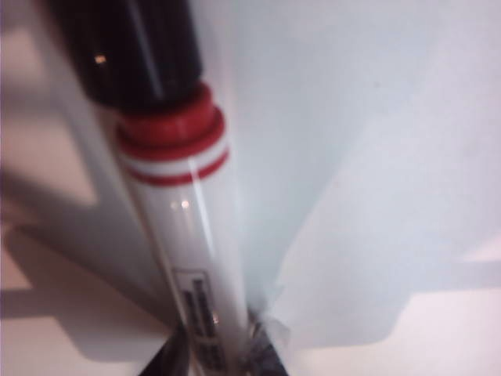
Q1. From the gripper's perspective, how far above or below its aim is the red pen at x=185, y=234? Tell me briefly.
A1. Roughly 4.2 cm up.

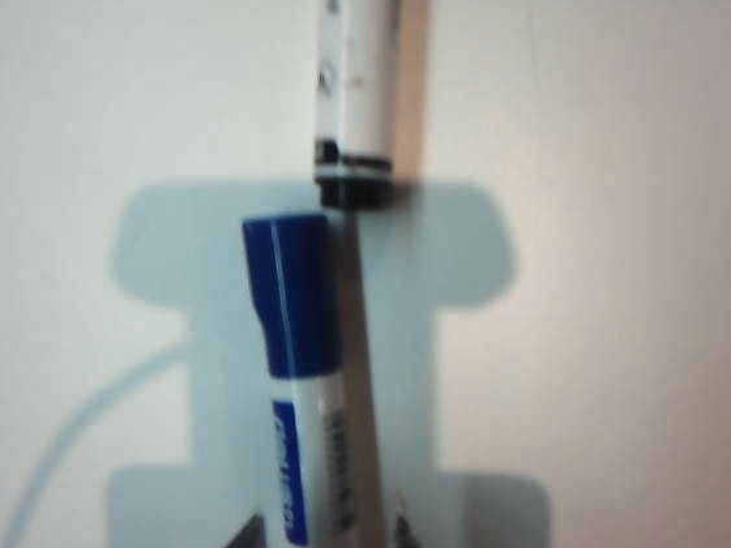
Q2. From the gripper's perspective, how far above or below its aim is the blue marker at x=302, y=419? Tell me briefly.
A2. Roughly 0.3 cm up.

